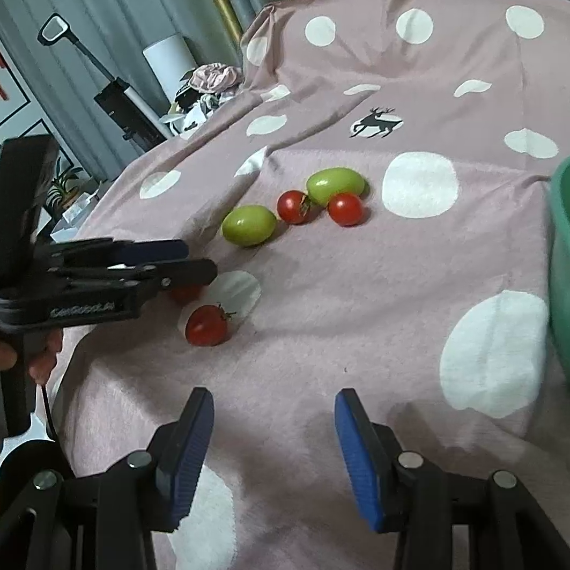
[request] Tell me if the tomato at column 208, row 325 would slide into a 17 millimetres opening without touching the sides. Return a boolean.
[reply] False
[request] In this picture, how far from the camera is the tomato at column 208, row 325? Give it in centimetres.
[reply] ~21.6 centimetres.
